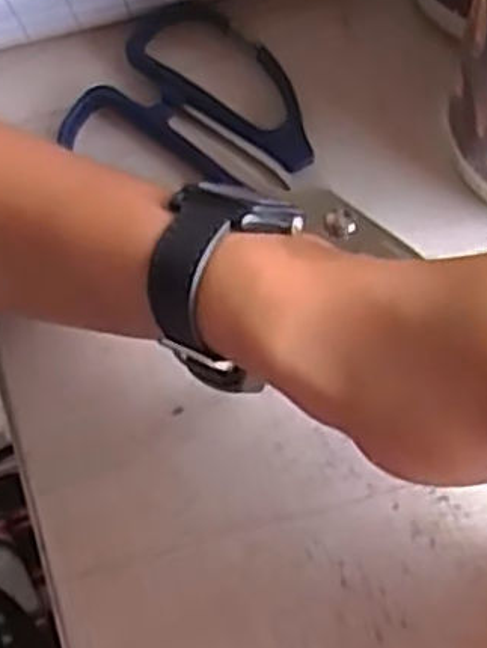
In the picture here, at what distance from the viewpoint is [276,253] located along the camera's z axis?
0.232 meters

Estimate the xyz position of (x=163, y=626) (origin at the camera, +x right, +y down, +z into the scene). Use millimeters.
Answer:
(-24, 93, 316)

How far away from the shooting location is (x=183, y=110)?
34.8 cm

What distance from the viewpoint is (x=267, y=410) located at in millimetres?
325

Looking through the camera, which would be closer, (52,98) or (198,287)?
(198,287)

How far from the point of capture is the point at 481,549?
311mm

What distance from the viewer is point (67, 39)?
1.198 ft

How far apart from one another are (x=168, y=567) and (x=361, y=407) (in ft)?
0.433

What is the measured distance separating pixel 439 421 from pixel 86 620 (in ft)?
0.543

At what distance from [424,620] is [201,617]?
0.232 ft

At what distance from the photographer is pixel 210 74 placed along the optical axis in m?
0.354

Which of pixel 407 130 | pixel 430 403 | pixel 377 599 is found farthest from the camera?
pixel 407 130

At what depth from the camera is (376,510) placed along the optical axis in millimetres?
316

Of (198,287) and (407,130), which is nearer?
(198,287)

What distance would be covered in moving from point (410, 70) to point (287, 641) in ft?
0.681

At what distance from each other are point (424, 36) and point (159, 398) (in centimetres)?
17.3

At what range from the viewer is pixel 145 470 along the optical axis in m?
0.328

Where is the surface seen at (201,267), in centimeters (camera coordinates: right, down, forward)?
(-1.0, -1.4, 23.2)

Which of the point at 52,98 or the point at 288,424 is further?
the point at 52,98

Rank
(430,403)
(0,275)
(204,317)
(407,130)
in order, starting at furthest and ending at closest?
(407,130) > (0,275) > (204,317) > (430,403)

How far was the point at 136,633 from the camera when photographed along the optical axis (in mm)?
317

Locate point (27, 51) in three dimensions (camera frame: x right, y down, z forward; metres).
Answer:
(-0.085, -0.107, 0.366)

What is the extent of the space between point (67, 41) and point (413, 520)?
0.222m
